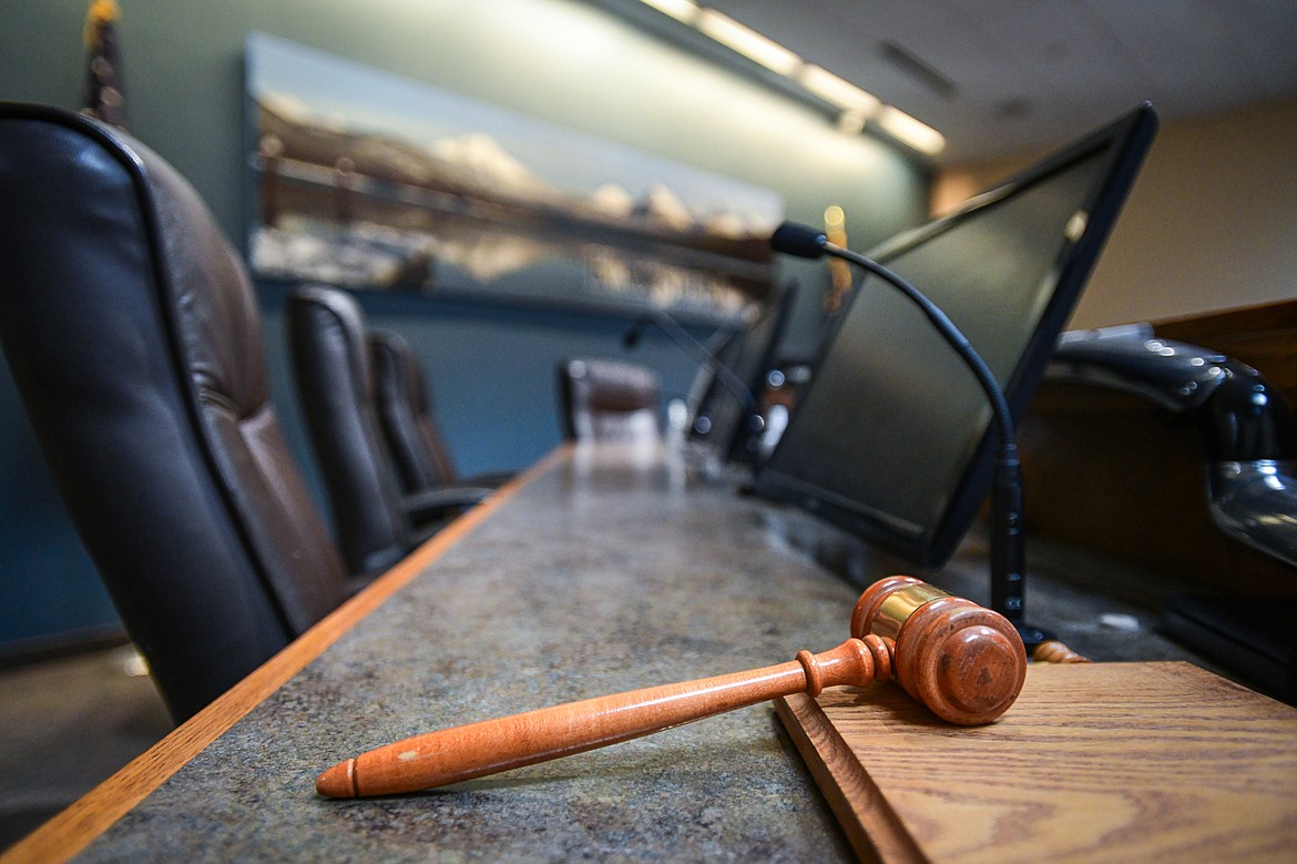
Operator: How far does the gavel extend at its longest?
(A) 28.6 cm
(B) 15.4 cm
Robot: A
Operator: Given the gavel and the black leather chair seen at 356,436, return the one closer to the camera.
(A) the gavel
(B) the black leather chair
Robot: A
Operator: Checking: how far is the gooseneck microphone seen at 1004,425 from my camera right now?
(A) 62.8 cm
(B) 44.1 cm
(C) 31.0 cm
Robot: B
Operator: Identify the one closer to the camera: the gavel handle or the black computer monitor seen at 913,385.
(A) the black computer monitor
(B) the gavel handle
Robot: B
